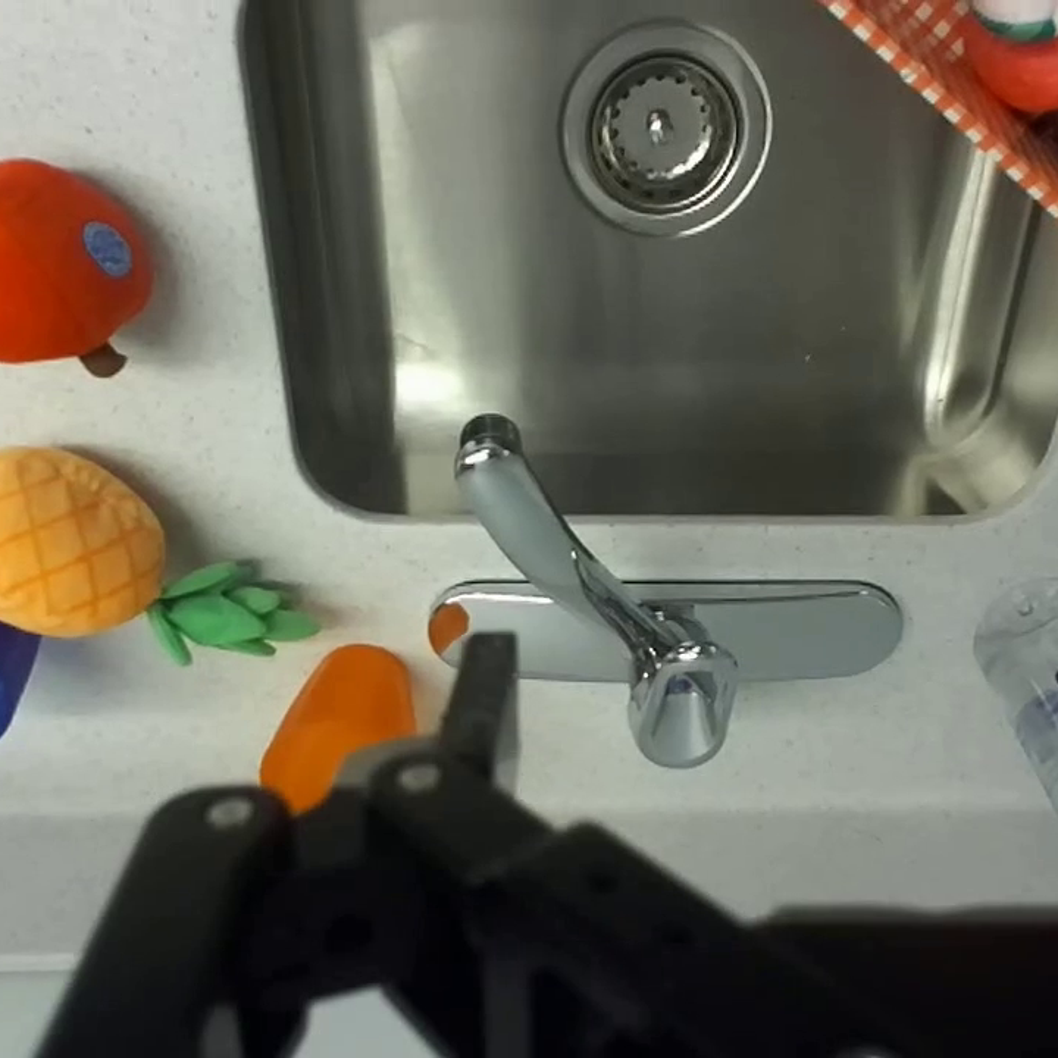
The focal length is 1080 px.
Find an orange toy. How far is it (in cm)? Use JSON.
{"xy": [25, 240], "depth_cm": 40.5}
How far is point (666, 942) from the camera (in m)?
0.084
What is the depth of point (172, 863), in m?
0.100
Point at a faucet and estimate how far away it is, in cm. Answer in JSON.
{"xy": [685, 673], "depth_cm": 49.1}
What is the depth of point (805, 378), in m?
0.680
